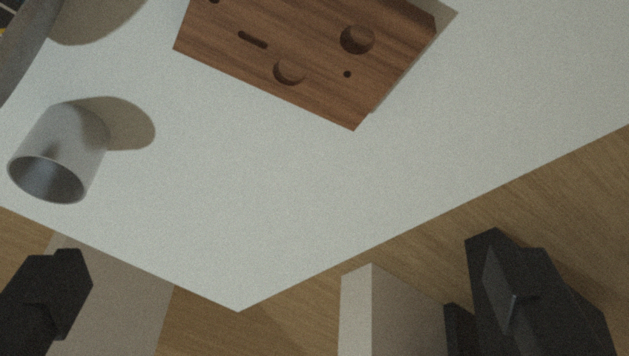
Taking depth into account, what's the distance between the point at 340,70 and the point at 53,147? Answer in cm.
17 cm

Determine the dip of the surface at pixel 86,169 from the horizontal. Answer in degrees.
90 degrees

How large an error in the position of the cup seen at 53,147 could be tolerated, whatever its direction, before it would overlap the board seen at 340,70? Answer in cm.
9 cm

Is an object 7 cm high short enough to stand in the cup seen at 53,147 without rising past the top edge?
no

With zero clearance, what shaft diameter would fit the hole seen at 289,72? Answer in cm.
2 cm

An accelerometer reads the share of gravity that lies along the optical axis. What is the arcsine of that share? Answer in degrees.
41 degrees

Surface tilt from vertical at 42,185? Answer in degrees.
0 degrees

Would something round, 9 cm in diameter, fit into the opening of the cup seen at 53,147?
no

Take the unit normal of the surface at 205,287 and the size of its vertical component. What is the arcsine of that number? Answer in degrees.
90 degrees

